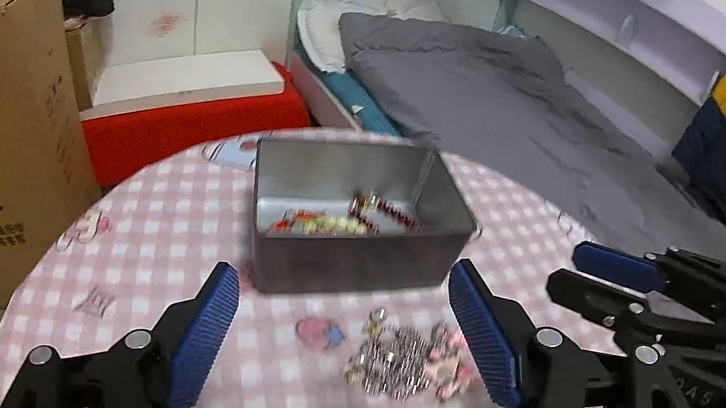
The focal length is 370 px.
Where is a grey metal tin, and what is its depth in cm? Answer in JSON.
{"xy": [354, 262], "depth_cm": 22.2}
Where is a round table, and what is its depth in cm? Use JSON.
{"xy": [152, 233], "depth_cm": 25.1}
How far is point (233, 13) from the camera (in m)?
1.23
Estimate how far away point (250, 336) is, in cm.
20.8
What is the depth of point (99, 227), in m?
0.24
